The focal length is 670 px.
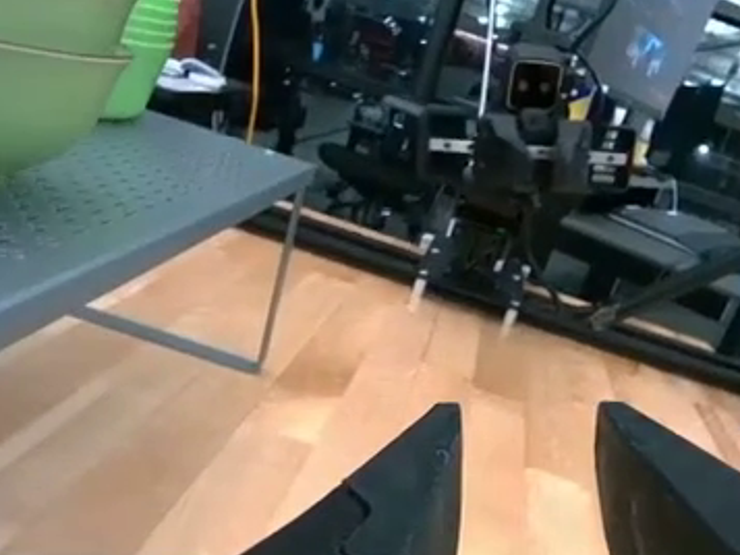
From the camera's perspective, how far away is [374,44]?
10.399 ft

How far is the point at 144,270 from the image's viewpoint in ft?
0.79

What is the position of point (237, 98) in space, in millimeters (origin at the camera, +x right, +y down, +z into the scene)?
(-430, -592, 2338)

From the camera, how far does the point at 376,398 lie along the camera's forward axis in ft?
1.65

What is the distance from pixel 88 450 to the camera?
0.37m

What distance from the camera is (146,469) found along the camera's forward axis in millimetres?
370

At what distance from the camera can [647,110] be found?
138.8cm

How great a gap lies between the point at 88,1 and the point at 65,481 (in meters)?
0.24

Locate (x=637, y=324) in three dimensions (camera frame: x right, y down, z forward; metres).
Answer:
(0.346, 0.060, 0.830)

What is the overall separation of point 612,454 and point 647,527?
0.045ft

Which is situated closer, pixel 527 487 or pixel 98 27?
pixel 98 27

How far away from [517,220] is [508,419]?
27.9cm

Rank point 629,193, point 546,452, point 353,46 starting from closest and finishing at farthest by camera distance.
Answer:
point 546,452 → point 629,193 → point 353,46

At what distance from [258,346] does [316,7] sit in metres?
2.94

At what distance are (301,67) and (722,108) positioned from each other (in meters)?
2.05

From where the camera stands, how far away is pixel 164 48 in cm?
40.6

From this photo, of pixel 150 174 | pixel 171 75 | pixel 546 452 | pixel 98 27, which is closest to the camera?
pixel 98 27

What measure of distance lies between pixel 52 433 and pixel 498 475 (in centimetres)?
27.3

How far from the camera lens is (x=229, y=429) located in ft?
1.38

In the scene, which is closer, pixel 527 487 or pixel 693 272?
pixel 527 487

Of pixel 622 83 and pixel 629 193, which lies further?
pixel 622 83

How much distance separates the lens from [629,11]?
1.21m

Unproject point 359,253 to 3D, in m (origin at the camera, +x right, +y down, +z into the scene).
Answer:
(-0.009, -0.027, 0.793)
